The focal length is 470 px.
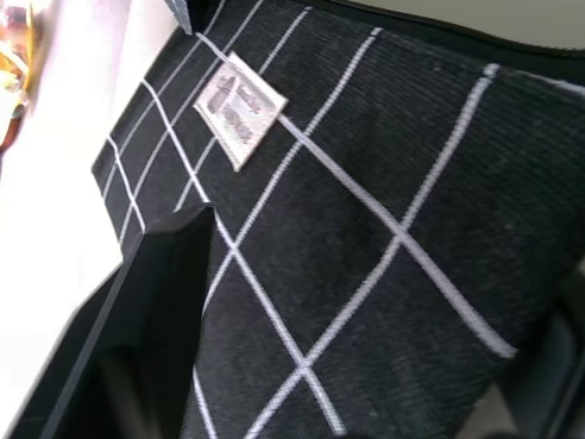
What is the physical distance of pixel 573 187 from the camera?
7.4 cm

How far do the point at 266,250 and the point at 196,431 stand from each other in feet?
0.173

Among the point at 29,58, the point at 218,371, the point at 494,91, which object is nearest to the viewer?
the point at 494,91

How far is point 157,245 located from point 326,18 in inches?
3.86

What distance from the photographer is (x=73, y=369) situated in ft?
0.208

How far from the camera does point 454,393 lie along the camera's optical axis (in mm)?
81

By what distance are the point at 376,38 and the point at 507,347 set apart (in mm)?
85

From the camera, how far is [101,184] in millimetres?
238

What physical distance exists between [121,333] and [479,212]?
0.064 m

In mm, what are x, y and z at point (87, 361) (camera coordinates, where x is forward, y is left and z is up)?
(63, 27, -19)

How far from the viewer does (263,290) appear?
0.127 metres

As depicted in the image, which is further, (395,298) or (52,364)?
(395,298)

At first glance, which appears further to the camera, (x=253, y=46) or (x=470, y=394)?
(x=253, y=46)

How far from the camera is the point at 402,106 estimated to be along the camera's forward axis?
0.356 ft

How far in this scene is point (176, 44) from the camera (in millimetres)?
219

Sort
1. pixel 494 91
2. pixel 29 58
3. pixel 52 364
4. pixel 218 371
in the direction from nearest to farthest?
1. pixel 52 364
2. pixel 494 91
3. pixel 218 371
4. pixel 29 58

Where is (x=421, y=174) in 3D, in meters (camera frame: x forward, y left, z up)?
(0.099, -0.027, 0.010)

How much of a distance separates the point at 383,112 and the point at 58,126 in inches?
13.68

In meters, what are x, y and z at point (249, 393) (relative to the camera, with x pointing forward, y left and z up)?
(0.122, 0.011, -0.044)

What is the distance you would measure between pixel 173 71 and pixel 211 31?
1.06 inches

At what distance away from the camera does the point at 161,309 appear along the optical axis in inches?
2.81

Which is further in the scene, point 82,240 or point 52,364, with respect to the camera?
point 82,240

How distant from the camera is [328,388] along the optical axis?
105 millimetres
